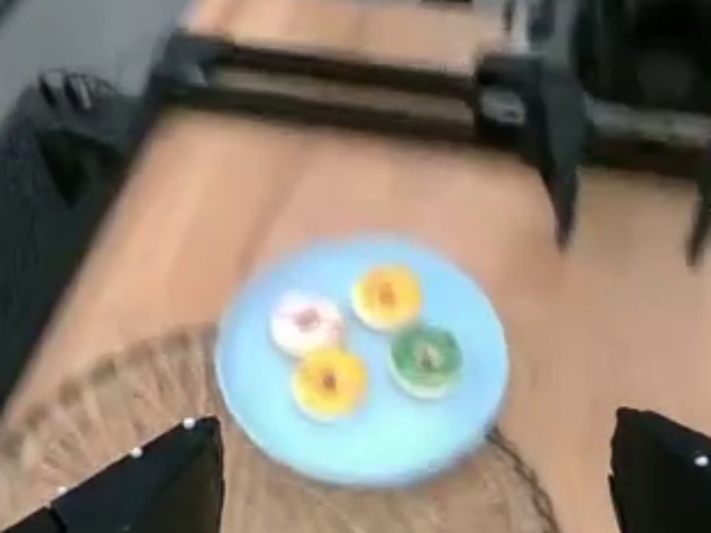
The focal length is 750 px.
**With the origin at the white pink-sprinkled donut at pixel (x=307, y=325) and x increasing to the left in the image, is the green donut at pixel (x=424, y=348)'s x coordinate positive or negative?
A. negative
B. positive**
A

**If a vertical line is drawn on the image halfway between the white pink-sprinkled donut at pixel (x=307, y=325) and the green donut at pixel (x=424, y=348), is the green donut at pixel (x=424, y=348) to its left or right?
A. right
B. left**
A

